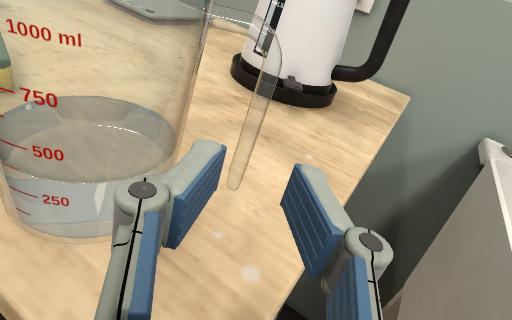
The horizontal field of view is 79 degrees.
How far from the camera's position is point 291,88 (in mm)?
401

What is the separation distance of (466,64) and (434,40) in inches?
3.23

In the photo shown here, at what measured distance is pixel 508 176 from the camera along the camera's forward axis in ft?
1.882

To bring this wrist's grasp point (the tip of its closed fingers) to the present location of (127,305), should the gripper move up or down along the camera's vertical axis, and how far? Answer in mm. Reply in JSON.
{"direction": "down", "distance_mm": 17}

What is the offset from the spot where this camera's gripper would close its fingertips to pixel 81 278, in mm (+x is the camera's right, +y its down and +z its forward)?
(-92, 52, 38)

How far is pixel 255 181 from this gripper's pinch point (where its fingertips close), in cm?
15.2

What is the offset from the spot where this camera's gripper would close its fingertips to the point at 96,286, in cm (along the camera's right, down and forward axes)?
(-8.4, 5.5, 3.7)

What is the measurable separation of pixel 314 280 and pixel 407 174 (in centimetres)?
51.0

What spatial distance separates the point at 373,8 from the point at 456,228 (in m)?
0.495

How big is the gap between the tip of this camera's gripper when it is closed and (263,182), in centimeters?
15.4

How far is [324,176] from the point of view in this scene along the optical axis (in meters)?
0.126

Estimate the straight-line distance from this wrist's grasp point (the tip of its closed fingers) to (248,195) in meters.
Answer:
0.134

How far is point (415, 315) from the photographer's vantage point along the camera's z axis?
53.0cm

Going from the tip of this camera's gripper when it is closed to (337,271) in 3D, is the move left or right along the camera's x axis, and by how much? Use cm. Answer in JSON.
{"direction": "right", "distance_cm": 2.7}

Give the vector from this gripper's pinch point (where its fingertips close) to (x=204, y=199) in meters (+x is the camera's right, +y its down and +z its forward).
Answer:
(-0.019, 0.003, -0.009)

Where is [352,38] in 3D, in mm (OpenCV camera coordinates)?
(231, -291, 741)

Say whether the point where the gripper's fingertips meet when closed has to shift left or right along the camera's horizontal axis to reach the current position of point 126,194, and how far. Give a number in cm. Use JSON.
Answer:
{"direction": "left", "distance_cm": 3.5}

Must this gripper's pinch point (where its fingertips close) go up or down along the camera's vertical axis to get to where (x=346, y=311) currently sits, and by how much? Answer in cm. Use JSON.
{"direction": "down", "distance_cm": 2.8}

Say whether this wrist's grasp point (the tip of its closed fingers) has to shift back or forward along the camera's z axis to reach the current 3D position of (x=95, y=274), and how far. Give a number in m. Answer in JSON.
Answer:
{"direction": "forward", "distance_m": 0.042}

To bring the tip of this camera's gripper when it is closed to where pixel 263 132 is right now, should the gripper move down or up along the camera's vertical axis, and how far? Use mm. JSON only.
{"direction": "up", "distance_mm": 44}
